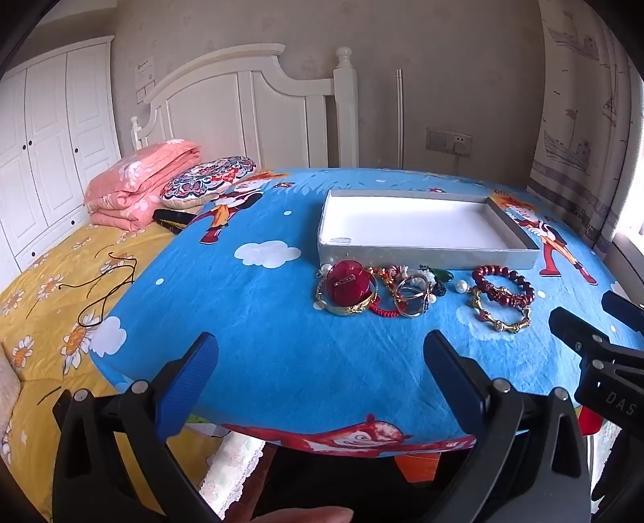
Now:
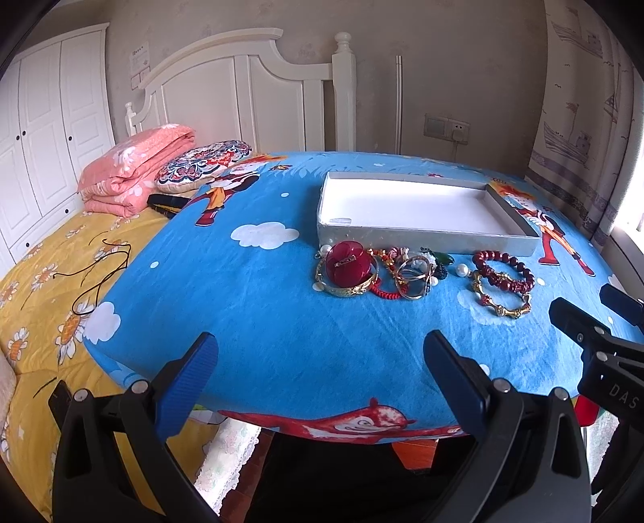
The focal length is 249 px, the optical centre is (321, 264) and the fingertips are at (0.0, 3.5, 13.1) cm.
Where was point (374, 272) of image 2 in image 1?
[373, 291]
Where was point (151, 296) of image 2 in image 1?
[156, 312]
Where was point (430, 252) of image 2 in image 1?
[429, 269]
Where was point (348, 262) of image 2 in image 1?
[348, 281]
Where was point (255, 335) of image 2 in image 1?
[257, 352]
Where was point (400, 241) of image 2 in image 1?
[400, 259]
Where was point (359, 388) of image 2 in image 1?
[357, 404]
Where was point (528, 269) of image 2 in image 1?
[528, 282]
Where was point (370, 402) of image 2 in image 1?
[367, 417]
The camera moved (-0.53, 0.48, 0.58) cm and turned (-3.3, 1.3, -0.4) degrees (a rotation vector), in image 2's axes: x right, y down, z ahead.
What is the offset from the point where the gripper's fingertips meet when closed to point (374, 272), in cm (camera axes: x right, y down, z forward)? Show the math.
In image 1: (373, 291)
Lens distortion: small
Corrected for the turn = (373, 291) rotated by (3.3, -1.3, 0.4) degrees = (367, 277)
Parallax in x = 367 - 374 = -7 px, too small to triangulate
Depth by eye ~ 22.9 cm
Right of the camera = (x - centre x) * depth / focal length = (374 - 321) * 22.9 / 249 = 4.9 cm
Down from the camera = (y - centre y) * depth / focal length = (272 - 264) * 22.9 / 249 = 0.7 cm
From the fingertips = (right, down, depth) - fingertips = (4.9, 0.7, 22.9) - (0.0, 3.5, 13.1) = (4.9, -2.8, 9.8) cm
Between the fingers? no
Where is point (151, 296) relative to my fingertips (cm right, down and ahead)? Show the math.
In image 1: (156, 312)
Lens distortion: too large to triangulate
Depth by eye ~ 22.7 cm
Right of the camera ~ -18.9 cm
Down from the camera ~ 3.5 cm
From the fingertips = (right, down, depth) - fingertips = (-18.9, 3.5, 22.7) - (0.0, 3.5, 13.1) = (-18.9, 0.0, 9.6) cm
Between the fingers? no
